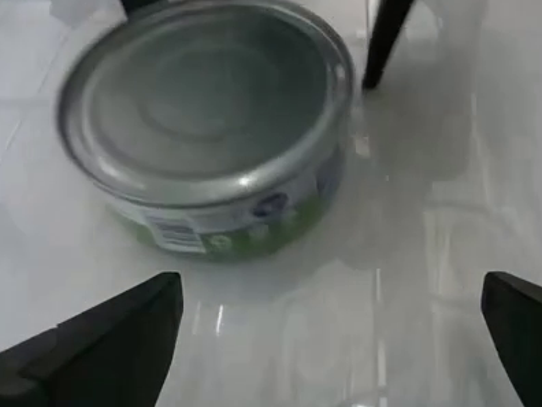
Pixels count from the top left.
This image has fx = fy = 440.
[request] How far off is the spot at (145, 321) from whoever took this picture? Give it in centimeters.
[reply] About 8.6 cm from the camera.
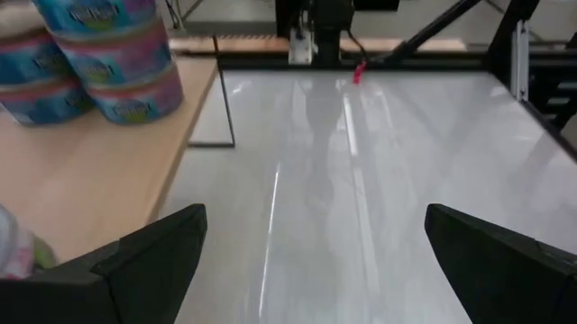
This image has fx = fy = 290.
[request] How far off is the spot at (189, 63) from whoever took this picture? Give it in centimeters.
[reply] About 35.2 cm from the camera.
